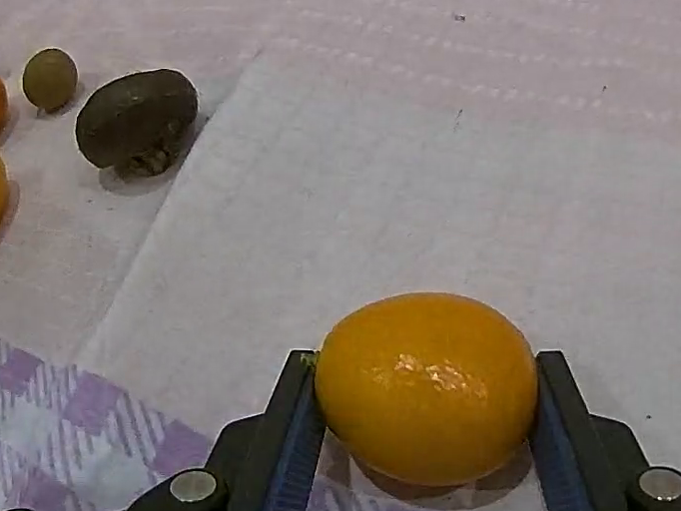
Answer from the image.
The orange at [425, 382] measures 38 mm across.
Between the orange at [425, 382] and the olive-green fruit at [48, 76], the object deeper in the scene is the olive-green fruit.
